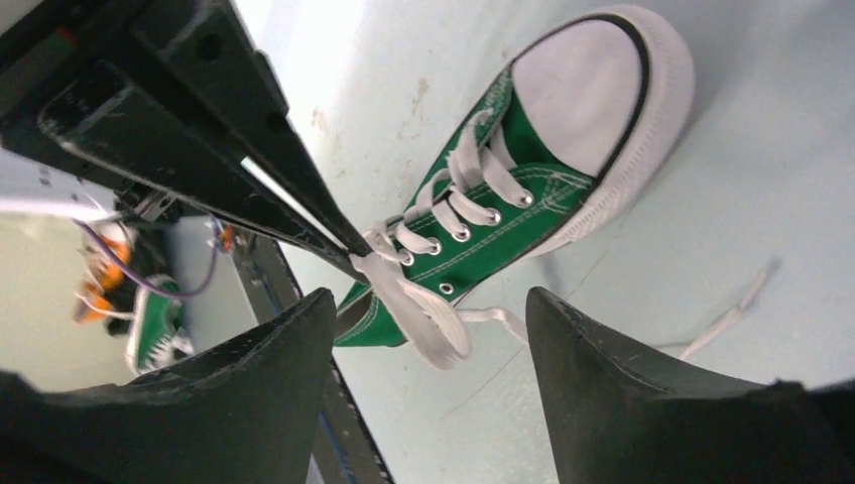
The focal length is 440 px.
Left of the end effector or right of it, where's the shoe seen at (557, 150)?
Right.
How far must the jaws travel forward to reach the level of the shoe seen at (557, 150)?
About 6 cm.
